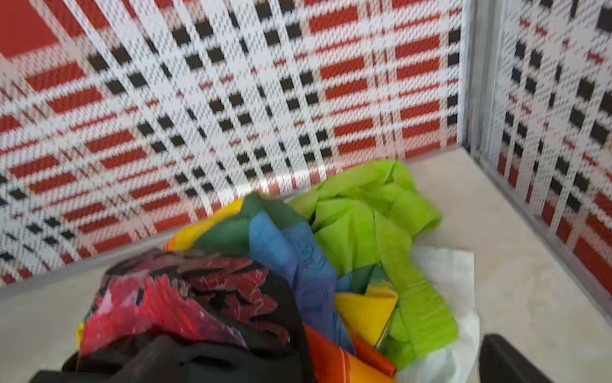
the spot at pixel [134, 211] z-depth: 604 millimeters
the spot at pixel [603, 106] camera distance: 300 millimeters
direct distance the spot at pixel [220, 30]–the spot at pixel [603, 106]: 441 millimeters
